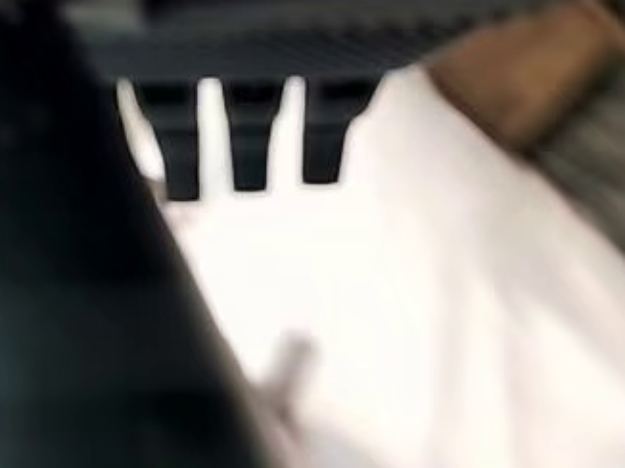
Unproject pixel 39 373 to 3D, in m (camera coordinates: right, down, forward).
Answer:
(-0.025, 0.013, 0.052)

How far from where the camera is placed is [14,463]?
2.18 inches

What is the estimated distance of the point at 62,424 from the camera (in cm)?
5.5

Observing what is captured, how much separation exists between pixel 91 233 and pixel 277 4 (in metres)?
0.03

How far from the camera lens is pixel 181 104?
12.5 cm

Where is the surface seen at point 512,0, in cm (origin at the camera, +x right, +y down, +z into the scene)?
(2.1, -2.4, 6.1)

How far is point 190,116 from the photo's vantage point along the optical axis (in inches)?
5.14

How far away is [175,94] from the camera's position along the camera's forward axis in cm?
12.1

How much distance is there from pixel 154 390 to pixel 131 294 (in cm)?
1.1

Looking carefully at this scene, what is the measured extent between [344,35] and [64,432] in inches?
2.16

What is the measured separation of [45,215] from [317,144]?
4.00 inches

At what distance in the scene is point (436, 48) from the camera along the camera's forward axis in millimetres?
80

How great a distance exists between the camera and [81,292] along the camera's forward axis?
5.1cm

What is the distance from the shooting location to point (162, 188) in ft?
0.49

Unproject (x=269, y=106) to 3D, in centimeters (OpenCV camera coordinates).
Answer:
(-1.0, -3.0, 13.4)

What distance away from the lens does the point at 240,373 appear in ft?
0.24
